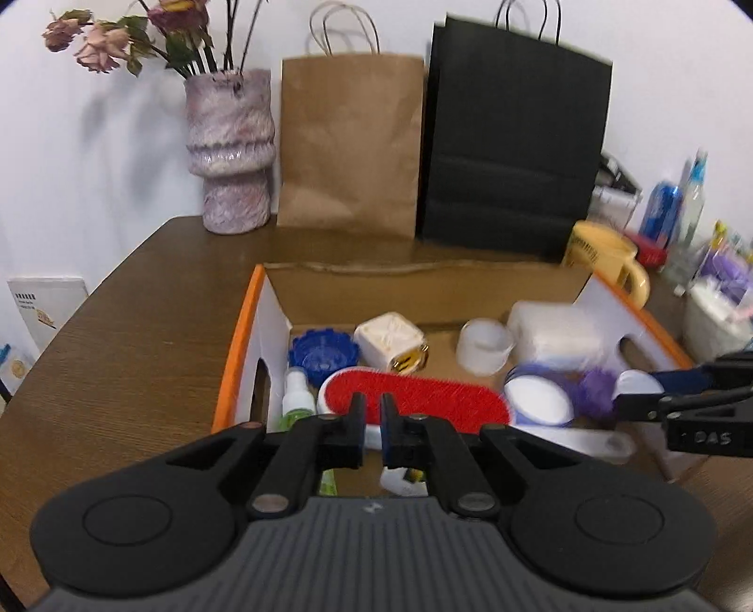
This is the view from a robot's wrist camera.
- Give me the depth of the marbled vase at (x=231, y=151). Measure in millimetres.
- Approximately 395 mm.
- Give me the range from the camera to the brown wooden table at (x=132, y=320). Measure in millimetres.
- Approximately 305 mm.
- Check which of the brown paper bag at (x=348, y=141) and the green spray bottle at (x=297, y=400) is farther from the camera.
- The brown paper bag.
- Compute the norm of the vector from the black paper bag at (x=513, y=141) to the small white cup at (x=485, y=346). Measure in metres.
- Approximately 0.295 m.
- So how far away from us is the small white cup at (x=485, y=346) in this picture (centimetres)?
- Approximately 27.4 cm.
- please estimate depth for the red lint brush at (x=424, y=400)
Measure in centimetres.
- Approximately 21.8 cm.
